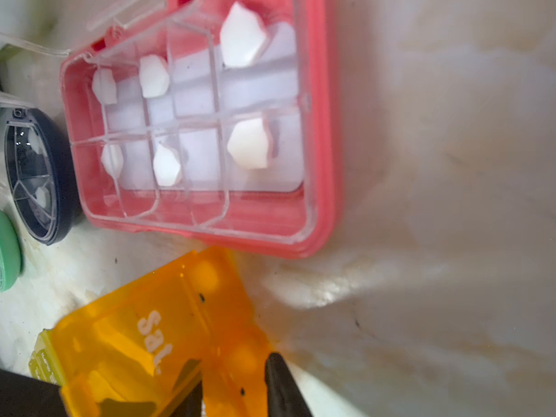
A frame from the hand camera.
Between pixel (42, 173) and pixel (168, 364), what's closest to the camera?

pixel (168, 364)

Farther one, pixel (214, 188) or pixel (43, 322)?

pixel (43, 322)

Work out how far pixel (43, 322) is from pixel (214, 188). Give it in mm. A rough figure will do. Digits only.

243

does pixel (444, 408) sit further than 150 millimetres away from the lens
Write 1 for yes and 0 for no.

0

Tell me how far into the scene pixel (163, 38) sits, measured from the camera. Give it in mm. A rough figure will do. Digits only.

94

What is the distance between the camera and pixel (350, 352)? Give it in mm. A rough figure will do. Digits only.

96

